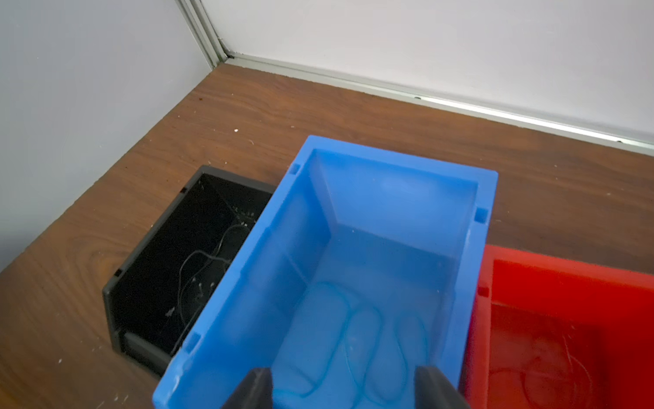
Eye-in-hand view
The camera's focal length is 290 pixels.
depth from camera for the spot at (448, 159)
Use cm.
37.7

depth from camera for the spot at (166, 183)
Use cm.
44.0

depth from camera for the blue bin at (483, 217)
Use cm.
20.0

